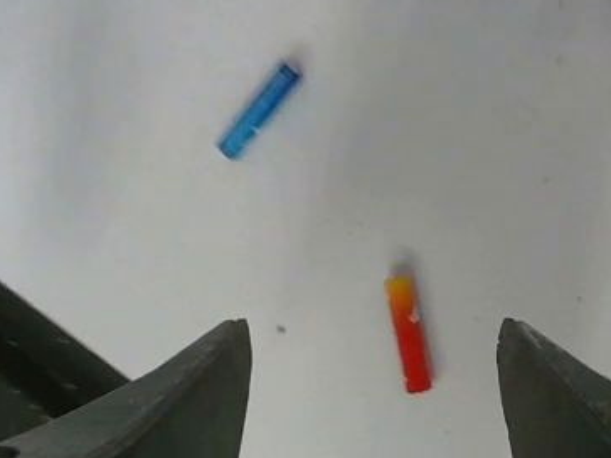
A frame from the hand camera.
Would you say the small red-orange cylindrical battery is left or right of the gripper?
Answer: To grasp the small red-orange cylindrical battery, the jaws have to slide right.
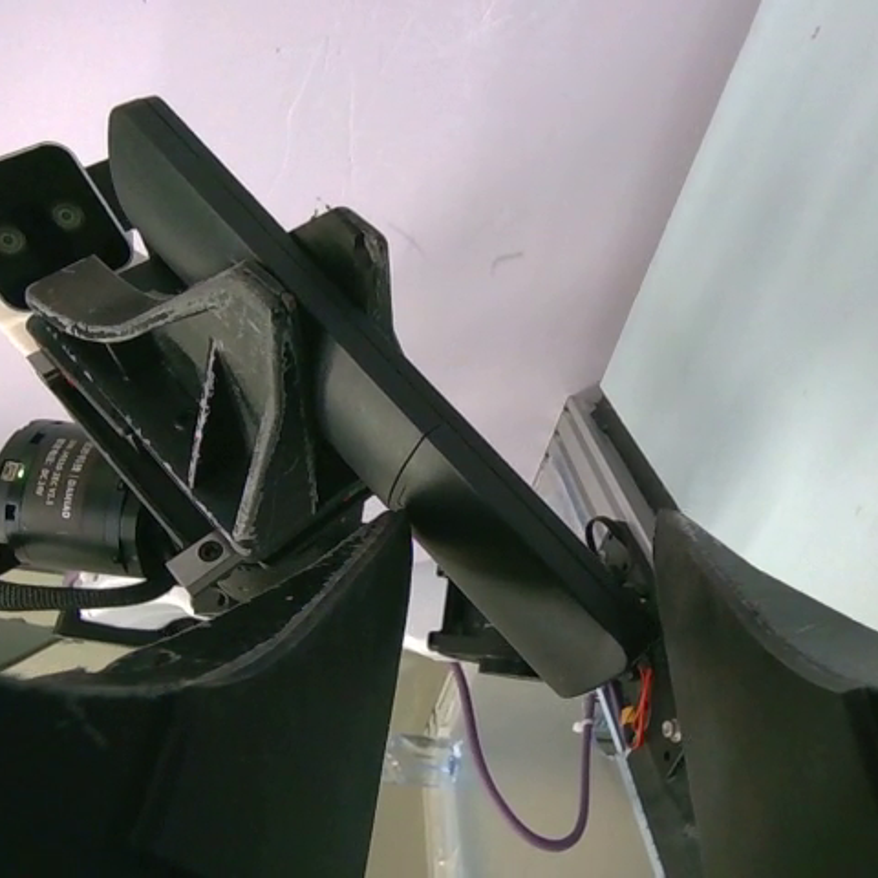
Would you say the remote at [366, 403] is left or right of the gripper?
Answer: To grasp the remote at [366, 403], the jaws have to slide left.
